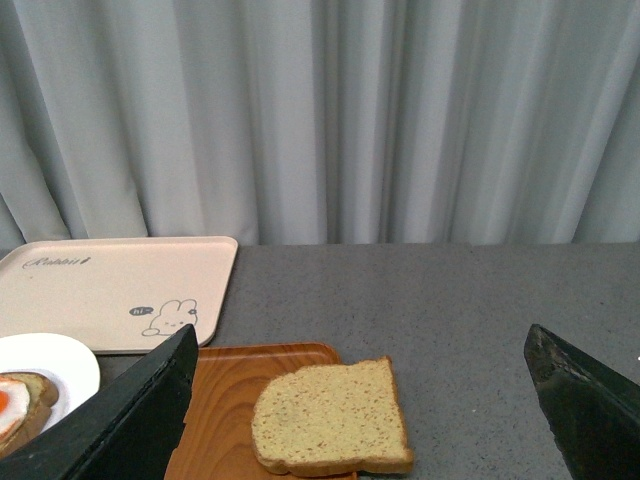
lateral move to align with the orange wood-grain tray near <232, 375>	Left by 10.9cm.
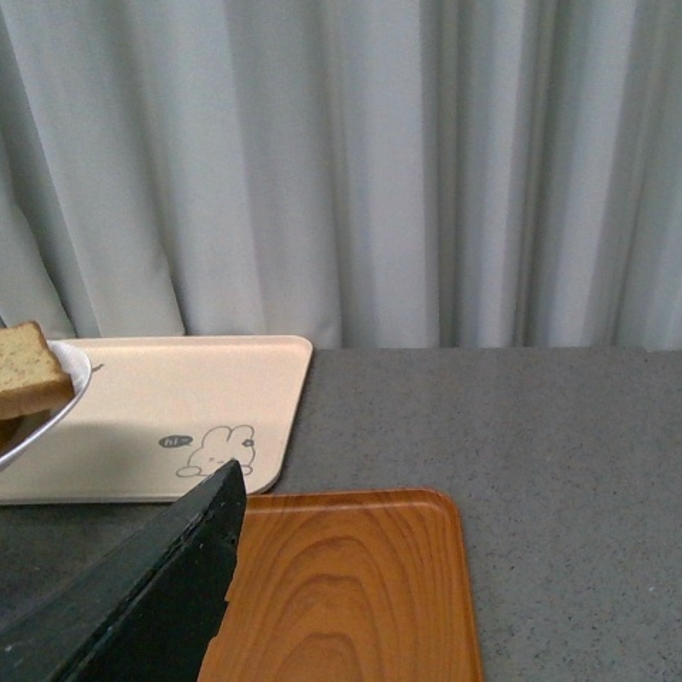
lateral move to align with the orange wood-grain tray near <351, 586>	Left by 5.8cm.
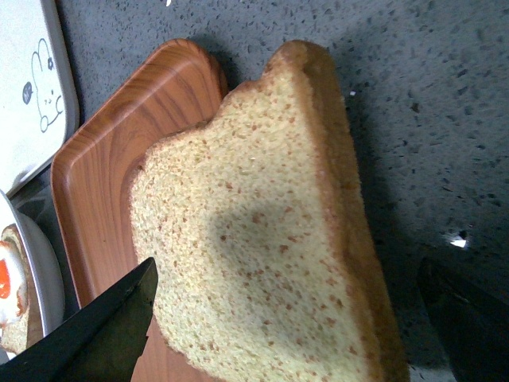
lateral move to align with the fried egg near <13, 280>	Left by 25.1cm.
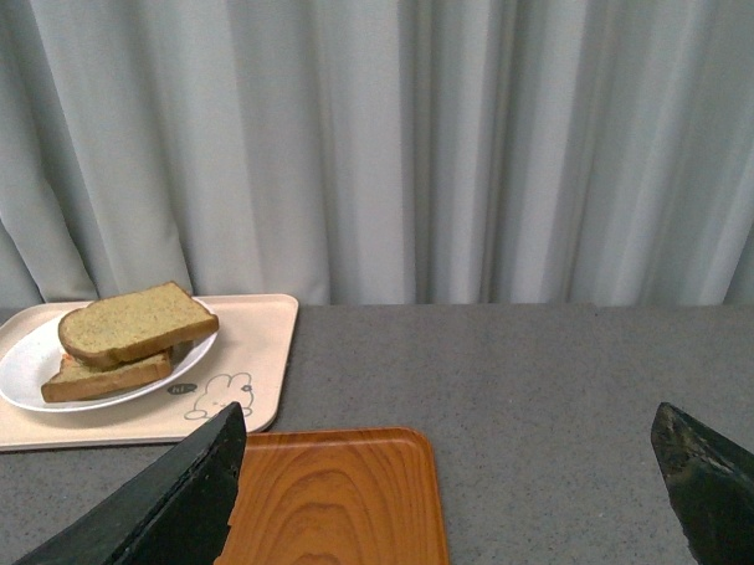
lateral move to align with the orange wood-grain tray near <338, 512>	Left by 5.8cm.
